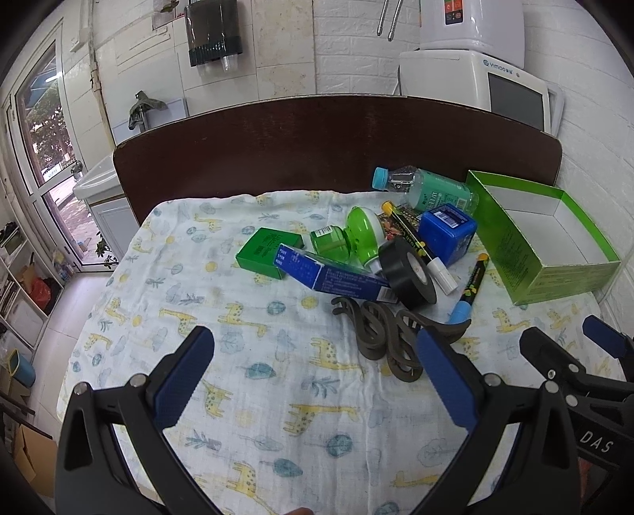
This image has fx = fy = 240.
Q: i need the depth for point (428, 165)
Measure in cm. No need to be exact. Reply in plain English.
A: Measured from the camera, point (428, 165) is 31 cm away.
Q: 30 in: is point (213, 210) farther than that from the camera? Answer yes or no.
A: no
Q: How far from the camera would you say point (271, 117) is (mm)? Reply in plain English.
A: Point (271, 117) sits 273 mm from the camera.
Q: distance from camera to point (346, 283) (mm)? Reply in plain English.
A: The range from the camera to point (346, 283) is 160 mm.
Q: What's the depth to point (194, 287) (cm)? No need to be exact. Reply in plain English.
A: From where the picture was taken, point (194, 287) is about 26 cm away.
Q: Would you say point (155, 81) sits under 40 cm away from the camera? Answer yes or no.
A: no
